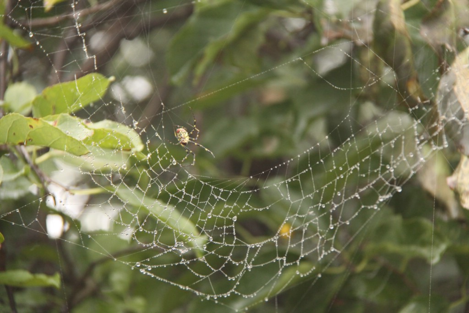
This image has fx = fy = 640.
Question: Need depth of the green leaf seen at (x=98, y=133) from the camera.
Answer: 28.5 centimetres

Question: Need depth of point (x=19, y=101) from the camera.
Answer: 31.6 centimetres

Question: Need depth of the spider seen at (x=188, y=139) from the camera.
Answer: 38.1 centimetres

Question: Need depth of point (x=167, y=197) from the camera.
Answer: 33.6 centimetres

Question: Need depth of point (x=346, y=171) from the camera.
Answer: 36.1 centimetres

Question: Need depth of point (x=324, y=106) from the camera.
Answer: 38.0 centimetres

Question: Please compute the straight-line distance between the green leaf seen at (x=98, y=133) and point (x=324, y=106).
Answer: 14.9 centimetres

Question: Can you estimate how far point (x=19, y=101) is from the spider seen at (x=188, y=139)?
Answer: 10.4 centimetres

